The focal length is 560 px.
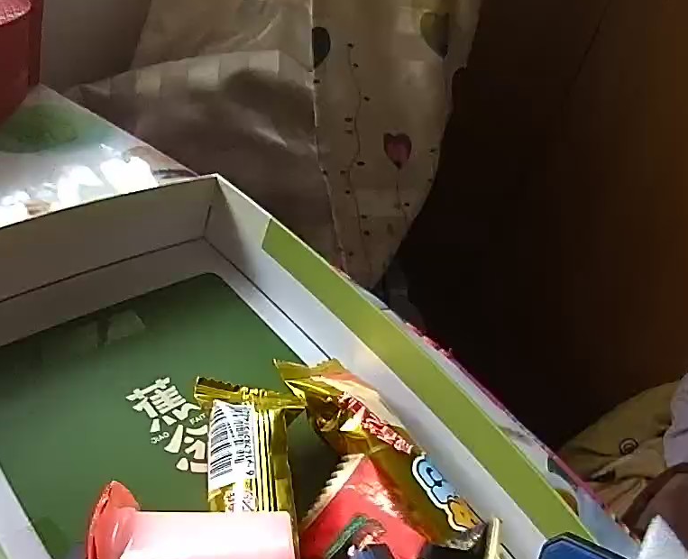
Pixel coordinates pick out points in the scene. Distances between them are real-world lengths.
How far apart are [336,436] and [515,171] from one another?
762 millimetres

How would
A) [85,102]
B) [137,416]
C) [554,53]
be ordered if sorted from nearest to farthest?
1. [137,416]
2. [85,102]
3. [554,53]

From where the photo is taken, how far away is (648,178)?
2.391ft

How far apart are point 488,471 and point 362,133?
1.525ft

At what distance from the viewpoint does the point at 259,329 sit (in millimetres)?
221

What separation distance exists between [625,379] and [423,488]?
832mm

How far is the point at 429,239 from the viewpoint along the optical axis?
0.84 metres

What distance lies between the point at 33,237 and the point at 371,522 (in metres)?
0.15

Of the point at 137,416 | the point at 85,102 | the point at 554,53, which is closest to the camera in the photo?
the point at 137,416

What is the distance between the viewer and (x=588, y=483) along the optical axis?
74.7 cm

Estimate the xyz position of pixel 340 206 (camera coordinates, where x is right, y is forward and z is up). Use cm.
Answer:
(-0.2, 58.0, 7.7)

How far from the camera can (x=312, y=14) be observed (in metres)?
0.52

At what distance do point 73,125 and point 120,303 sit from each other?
0.19 metres

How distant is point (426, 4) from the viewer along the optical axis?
0.55 m

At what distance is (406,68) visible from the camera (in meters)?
0.58

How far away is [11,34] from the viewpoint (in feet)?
0.96

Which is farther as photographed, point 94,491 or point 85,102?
point 85,102

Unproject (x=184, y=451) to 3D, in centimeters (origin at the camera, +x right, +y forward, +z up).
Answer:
(-5.1, 16.6, -5.5)

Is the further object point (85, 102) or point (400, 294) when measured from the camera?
point (400, 294)

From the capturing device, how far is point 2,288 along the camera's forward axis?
0.18m

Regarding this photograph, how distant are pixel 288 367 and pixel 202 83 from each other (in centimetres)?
43.6

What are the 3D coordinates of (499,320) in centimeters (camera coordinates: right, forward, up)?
(27.6, 95.3, -6.1)

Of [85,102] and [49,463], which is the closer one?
[49,463]
